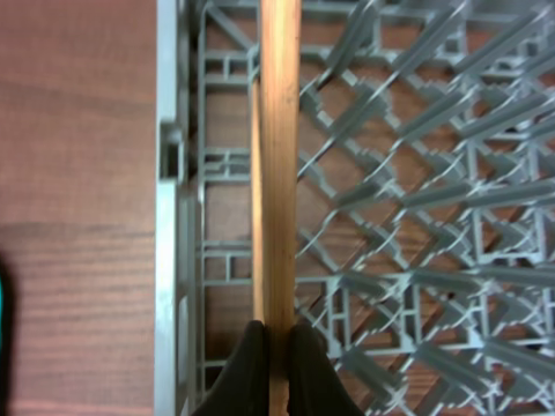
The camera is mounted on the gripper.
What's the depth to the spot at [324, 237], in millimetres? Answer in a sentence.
In this image, the depth of the spot at [324, 237] is roughly 280 mm.
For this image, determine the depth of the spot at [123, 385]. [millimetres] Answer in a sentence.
Judging by eye, the spot at [123, 385] is 255 mm from the camera.
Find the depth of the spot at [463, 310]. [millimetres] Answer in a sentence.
In this image, the depth of the spot at [463, 310] is roughly 258 mm.
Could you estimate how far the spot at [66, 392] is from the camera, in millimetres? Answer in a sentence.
Looking through the camera, the spot at [66, 392] is about 251 mm away.
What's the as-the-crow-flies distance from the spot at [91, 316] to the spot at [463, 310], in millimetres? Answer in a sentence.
The actual distance between the spot at [91, 316] and the spot at [463, 310] is close to 256 mm.
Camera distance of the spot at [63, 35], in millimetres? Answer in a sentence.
The image puts the spot at [63, 35] at a depth of 277 mm.
